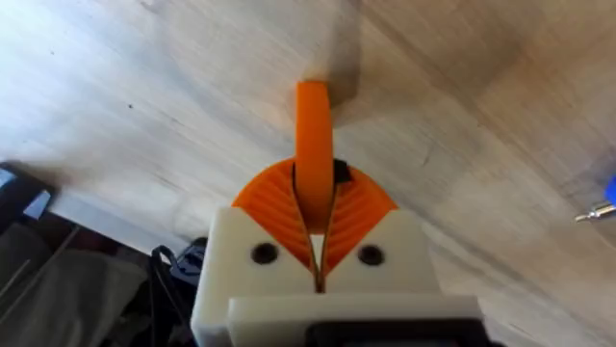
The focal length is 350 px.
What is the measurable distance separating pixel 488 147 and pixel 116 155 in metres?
0.286

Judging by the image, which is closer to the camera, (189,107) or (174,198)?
(189,107)

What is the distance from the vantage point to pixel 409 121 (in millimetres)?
250

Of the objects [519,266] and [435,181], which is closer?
[435,181]

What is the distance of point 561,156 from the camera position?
0.264 m

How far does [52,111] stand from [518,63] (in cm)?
32.0

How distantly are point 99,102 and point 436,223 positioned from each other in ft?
0.934

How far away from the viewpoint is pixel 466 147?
0.860 feet

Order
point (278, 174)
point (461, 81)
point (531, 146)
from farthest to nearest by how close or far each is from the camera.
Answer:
point (531, 146)
point (461, 81)
point (278, 174)

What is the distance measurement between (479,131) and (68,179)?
1.084ft

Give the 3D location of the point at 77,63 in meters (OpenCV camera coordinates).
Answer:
(-0.154, -0.069, 0.231)

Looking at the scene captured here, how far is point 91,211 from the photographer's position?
32.2 centimetres

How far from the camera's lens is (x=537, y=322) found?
1.346 ft

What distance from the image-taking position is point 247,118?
25.3cm

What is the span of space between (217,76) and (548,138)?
23.7 centimetres

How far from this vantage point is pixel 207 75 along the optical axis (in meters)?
0.234

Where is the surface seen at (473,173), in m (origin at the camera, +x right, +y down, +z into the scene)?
(0.126, 0.004, 0.277)

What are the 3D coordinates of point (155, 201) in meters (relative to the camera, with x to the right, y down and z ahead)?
(-0.138, 0.029, 0.310)

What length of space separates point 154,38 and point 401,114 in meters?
0.169

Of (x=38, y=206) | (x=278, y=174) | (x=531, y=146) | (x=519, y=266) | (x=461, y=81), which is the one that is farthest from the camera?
(x=519, y=266)

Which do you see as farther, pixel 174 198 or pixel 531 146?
pixel 174 198

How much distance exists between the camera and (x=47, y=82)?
241 millimetres

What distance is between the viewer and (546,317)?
0.403 meters
